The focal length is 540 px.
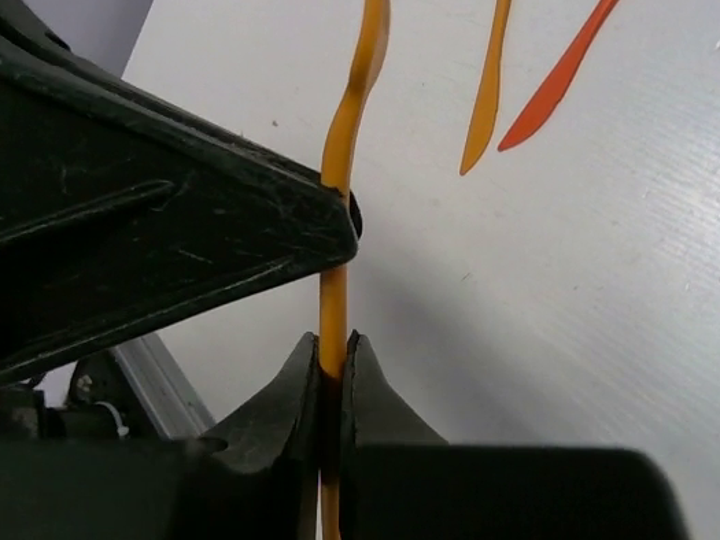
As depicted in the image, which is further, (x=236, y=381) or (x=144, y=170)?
(x=236, y=381)

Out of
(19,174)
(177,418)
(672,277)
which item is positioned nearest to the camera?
(19,174)

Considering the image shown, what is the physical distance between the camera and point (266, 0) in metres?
0.429

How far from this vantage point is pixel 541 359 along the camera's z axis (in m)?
0.261

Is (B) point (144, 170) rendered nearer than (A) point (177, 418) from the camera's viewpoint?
Yes

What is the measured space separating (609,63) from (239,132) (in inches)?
10.81

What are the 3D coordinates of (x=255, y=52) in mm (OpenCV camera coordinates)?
(-82, -171, 428)

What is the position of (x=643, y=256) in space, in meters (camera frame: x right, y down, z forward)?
(0.127, -0.006, 0.239)

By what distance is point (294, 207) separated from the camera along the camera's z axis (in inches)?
4.01

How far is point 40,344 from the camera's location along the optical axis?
103 millimetres

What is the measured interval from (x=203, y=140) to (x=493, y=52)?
9.62 inches

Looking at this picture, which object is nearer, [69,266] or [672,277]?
[69,266]

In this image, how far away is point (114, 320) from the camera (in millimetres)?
103

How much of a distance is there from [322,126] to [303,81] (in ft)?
0.143

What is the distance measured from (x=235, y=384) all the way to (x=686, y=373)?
0.951ft

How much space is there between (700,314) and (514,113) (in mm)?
135

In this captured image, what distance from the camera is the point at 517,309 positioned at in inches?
10.70

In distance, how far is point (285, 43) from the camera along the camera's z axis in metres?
0.407

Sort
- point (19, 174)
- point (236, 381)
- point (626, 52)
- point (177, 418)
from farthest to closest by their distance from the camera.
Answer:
point (177, 418)
point (236, 381)
point (626, 52)
point (19, 174)

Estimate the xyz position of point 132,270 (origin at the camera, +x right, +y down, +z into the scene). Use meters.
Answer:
(-0.044, 0.000, 0.103)

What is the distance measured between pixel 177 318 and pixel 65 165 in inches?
1.36

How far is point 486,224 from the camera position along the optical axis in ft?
0.948

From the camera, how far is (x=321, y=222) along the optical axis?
0.103 meters
